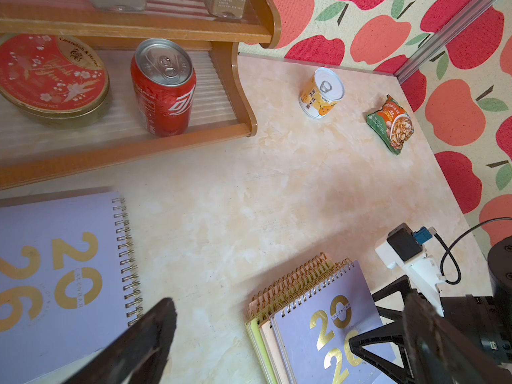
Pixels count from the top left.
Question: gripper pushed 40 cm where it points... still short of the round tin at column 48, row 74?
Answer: no

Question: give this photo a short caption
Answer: purple 2026 planners and small items on a desk

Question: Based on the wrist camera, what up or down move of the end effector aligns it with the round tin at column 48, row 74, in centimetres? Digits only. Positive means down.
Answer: -7.4

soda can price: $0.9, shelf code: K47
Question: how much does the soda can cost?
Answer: $0.9

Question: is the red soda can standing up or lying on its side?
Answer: standing up

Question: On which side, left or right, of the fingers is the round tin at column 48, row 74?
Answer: left

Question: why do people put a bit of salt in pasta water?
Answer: it seasons the pasta while it cooks.

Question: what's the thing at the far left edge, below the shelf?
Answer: a purple spiral notebook

